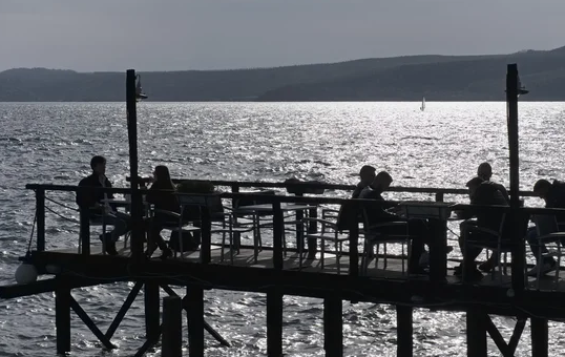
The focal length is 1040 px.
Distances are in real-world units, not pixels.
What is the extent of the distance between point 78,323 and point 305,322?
15.7 ft

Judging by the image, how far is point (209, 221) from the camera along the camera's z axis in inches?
571

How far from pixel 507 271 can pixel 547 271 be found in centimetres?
133

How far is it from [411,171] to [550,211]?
5890 cm

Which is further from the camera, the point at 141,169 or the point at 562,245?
the point at 141,169

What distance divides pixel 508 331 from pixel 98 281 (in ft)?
30.9

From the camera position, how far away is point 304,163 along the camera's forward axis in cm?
7792

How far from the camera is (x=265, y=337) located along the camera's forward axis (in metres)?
20.5

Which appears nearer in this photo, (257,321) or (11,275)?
(257,321)

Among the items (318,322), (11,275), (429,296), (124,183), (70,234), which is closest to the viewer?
(429,296)

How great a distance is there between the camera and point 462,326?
22.0 m

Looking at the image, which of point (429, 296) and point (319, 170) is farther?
point (319, 170)

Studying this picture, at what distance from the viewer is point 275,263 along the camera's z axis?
46.0 feet

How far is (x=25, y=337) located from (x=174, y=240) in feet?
22.7

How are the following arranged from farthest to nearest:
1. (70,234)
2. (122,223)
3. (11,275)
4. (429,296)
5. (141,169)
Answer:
(141,169) → (70,234) → (11,275) → (122,223) → (429,296)

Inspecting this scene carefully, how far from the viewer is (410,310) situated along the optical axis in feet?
52.2

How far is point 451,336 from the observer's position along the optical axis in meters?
20.9

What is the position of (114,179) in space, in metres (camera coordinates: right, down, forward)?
(-10.23, 0.03, 63.69)

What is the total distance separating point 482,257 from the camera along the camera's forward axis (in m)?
20.3

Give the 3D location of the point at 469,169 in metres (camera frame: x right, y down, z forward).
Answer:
(13.20, -0.63, 73.19)

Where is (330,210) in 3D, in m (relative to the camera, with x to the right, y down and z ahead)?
(0.74, 0.49, 16.04)

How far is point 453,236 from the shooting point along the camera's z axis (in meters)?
36.1

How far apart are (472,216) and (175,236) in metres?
4.76
